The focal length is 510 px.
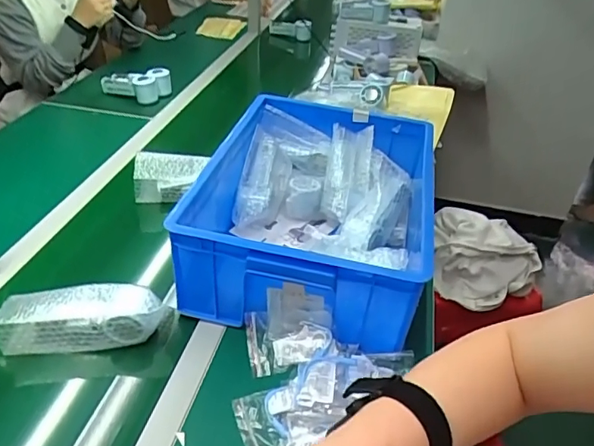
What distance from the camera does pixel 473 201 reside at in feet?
7.561

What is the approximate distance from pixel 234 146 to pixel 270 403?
42.5 centimetres

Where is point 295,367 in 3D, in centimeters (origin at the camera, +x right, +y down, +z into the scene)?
(-0.1, 19.4, 68.8)

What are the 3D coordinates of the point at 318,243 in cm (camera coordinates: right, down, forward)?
(3.4, 3.3, 80.7)

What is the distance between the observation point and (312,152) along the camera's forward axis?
0.991 meters

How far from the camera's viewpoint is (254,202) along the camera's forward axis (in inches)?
35.38

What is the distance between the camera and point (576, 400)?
343 millimetres

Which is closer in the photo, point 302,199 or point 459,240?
point 302,199

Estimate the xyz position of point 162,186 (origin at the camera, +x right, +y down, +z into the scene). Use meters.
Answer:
(-0.253, -0.068, 0.966)

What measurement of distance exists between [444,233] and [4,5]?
120.0 cm

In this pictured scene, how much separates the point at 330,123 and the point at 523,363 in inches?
26.97

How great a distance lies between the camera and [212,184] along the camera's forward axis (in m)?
0.848

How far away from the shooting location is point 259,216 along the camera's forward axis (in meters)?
0.886

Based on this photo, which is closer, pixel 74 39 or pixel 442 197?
pixel 74 39

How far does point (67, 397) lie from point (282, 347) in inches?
18.48

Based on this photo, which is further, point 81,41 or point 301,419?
point 81,41

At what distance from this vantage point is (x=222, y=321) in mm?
741

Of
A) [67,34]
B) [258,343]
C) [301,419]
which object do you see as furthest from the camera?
[67,34]

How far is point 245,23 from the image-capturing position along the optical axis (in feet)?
6.030

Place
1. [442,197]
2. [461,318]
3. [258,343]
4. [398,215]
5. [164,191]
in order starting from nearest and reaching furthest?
1. [258,343]
2. [398,215]
3. [164,191]
4. [461,318]
5. [442,197]

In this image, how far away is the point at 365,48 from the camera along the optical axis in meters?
1.397

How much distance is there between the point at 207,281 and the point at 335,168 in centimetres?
33.6

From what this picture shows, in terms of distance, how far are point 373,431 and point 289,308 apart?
380 mm
